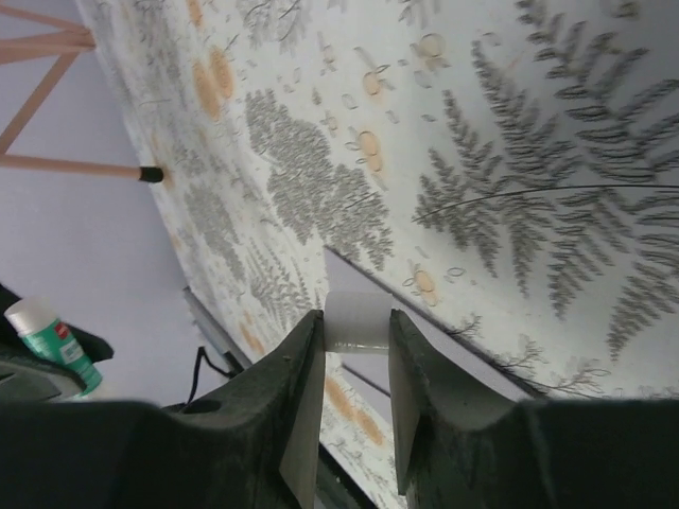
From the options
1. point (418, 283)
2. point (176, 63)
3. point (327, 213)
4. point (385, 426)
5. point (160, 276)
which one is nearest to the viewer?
point (418, 283)

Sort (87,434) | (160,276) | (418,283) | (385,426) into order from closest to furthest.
(87,434) → (418,283) → (385,426) → (160,276)

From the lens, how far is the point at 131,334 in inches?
32.47

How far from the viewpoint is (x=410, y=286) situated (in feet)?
0.65

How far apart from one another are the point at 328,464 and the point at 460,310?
0.36 meters

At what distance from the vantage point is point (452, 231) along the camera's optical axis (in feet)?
0.53

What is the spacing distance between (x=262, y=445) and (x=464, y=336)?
146 millimetres

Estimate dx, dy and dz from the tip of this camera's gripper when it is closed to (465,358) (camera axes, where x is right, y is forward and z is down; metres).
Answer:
(0.044, 0.031, 0.022)

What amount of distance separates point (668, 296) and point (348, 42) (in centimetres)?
12.9

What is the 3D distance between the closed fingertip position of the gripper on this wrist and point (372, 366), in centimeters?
12.2

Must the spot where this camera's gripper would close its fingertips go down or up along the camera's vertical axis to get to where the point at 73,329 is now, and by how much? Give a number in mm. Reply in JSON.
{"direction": "down", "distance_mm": 24}

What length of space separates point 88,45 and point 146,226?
371 millimetres

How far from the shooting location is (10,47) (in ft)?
1.36

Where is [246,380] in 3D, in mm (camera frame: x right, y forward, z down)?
(-18, 88, 24)

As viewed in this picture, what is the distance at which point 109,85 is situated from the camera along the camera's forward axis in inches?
23.92

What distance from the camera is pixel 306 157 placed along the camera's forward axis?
23.0cm

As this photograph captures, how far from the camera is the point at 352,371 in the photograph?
0.957 feet

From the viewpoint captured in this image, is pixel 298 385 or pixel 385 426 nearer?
pixel 298 385

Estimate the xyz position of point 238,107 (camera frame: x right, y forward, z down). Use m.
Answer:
(-0.060, 0.276, -0.087)

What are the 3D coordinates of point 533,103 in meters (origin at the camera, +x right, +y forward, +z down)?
(0.049, 0.114, -0.038)

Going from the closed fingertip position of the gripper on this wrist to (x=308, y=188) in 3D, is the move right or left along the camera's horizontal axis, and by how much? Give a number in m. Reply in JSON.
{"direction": "left", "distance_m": 0.022}

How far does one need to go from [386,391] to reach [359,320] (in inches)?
5.13

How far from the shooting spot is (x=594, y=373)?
0.13m

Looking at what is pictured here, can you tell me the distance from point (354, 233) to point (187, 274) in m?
0.56

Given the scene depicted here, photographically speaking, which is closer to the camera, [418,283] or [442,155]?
[442,155]

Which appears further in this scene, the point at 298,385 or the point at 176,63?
the point at 176,63

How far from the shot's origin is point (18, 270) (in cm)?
69.0
